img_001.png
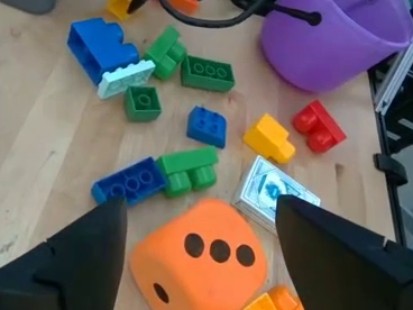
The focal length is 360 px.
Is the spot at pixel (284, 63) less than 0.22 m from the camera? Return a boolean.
False
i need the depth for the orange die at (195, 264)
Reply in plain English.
0.261 m from the camera.
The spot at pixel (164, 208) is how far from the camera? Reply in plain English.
It's 0.356 m away.
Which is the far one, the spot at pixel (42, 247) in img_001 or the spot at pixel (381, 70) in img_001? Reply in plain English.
The spot at pixel (381, 70) in img_001 is deeper.
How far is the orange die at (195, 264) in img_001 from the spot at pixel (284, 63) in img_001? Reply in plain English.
Roughly 0.340 m in a straight line.
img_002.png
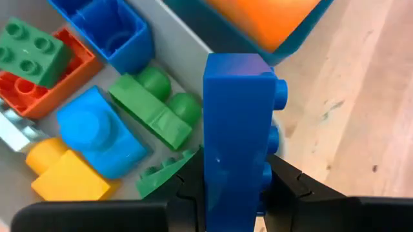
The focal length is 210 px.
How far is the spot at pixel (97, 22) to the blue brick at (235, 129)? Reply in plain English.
Best guess: 0.122 m.
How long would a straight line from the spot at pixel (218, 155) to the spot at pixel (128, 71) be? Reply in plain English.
Looks like 0.112 m.
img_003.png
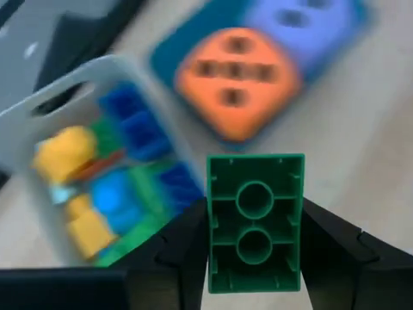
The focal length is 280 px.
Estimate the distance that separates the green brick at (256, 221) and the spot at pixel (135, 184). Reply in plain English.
0.185 m or so.
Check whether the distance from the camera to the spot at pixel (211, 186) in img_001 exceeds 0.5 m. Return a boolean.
False
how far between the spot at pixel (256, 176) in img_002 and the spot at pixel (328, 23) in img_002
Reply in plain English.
That's roughly 0.219 m.
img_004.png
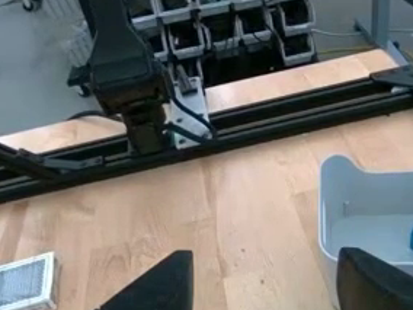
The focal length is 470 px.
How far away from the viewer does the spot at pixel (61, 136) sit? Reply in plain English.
Close to 0.735 m.
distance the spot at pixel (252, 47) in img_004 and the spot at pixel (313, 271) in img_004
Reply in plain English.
Looks like 1.955 m.
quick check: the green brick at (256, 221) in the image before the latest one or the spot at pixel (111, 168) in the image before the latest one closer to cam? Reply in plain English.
The green brick at (256, 221) in the image before the latest one is in front.
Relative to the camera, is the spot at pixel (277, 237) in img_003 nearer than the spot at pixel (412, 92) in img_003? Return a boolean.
True
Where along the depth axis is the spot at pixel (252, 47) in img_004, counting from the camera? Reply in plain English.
That's 2.289 m.
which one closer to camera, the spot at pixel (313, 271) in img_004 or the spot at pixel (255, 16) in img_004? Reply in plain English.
It's the spot at pixel (313, 271) in img_004.
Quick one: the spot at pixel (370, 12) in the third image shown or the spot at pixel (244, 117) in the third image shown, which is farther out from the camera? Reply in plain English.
the spot at pixel (370, 12) in the third image shown
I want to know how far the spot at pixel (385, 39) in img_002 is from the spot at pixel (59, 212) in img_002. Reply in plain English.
approx 0.305 m
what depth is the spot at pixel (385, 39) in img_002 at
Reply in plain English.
Roughly 0.224 m.
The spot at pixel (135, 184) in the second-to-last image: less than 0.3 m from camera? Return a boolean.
True
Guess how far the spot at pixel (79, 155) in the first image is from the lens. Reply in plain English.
That's 0.336 m.
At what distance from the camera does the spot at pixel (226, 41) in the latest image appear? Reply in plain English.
The depth is 2.241 m.
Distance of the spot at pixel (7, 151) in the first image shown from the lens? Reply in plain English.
Roughly 0.305 m from the viewpoint.
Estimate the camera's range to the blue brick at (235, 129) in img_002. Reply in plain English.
I'd estimate 0.062 m.
